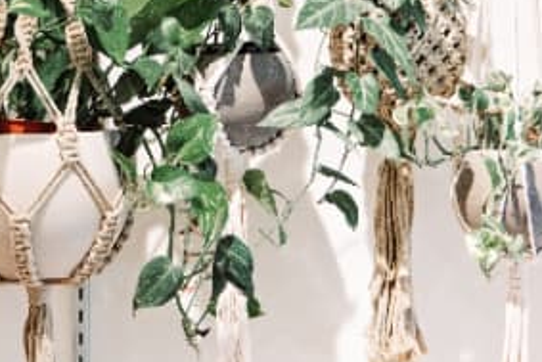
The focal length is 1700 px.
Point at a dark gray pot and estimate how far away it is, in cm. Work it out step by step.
Position in the image: (253, 94)
Edges: (238, 148), (265, 50)
Size in pixels = sqrt((265 - 238)^2 + (148 - 50)^2) = 102 px
Real size ≈ 11.4 cm
Depth = focal length * real size / size in pixels = 1700 * 11.4 / 102 = 190.0 cm
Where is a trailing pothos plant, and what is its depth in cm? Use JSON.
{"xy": [190, 135], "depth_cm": 182.0}
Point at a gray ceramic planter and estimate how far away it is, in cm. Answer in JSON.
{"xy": [539, 196], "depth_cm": 190.8}
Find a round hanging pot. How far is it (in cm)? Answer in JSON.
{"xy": [37, 198], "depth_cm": 177.6}
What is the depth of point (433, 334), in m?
2.164
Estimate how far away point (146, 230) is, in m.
2.117
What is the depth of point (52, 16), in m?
1.835
